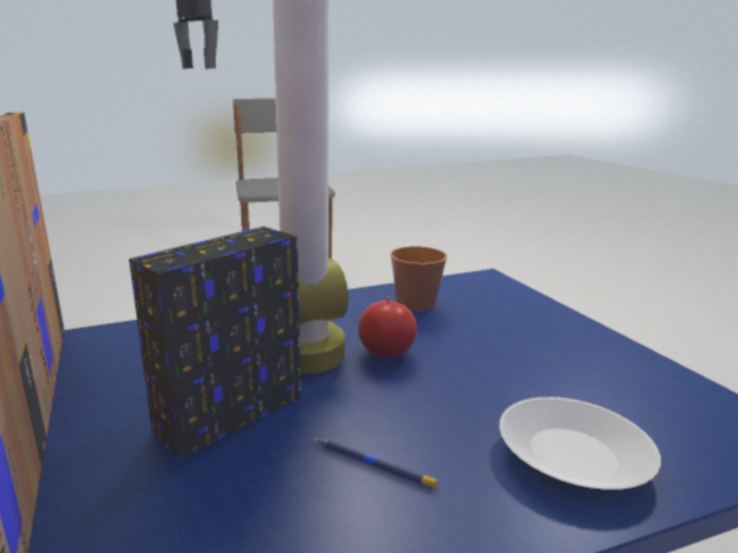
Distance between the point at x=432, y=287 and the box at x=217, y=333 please 42.9 centimetres
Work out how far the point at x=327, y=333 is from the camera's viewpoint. 73.1 centimetres
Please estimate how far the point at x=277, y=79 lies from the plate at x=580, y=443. 49.7 centimetres
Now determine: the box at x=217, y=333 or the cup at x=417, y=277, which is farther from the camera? the cup
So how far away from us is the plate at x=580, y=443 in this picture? 59.4 centimetres
